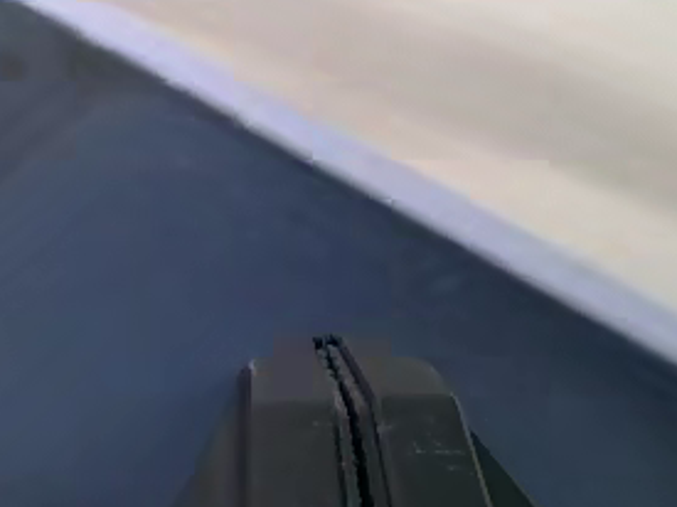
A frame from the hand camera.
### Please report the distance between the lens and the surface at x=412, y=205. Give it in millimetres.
137mm

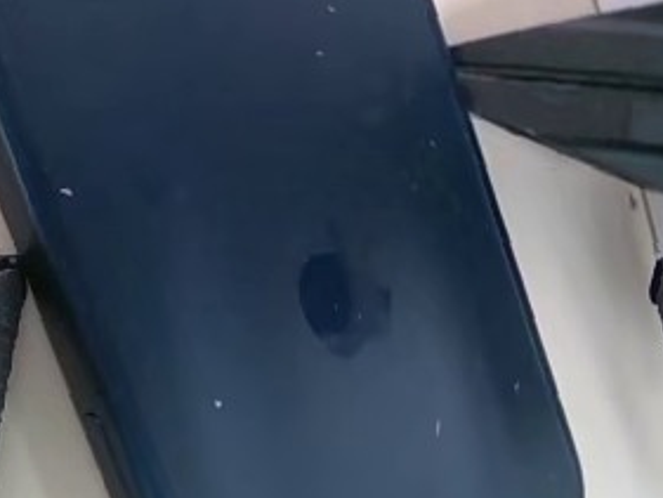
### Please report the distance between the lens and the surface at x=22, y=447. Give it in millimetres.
100mm

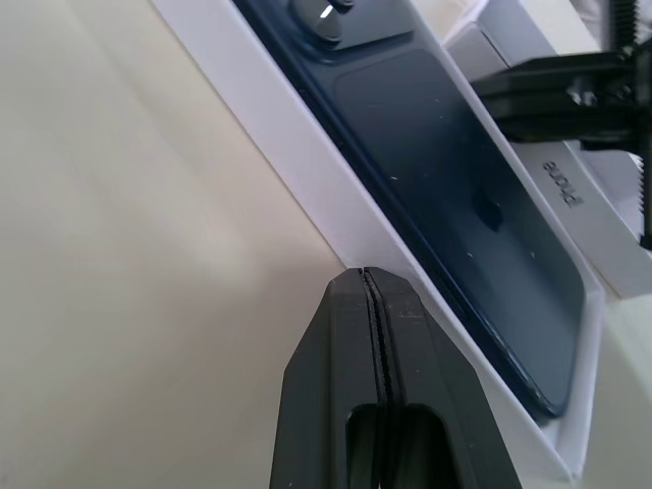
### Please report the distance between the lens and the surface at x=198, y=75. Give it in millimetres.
108mm

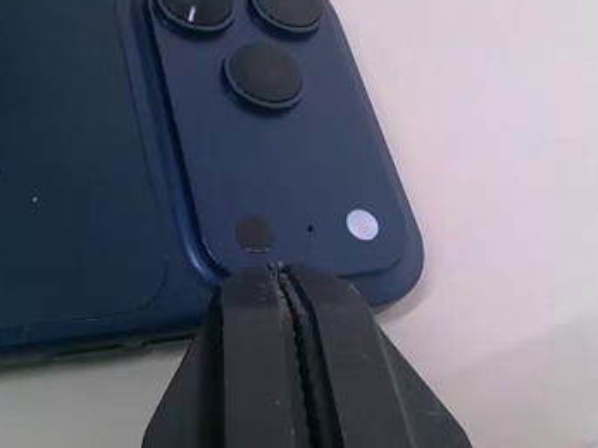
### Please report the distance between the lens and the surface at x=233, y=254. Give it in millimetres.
114mm

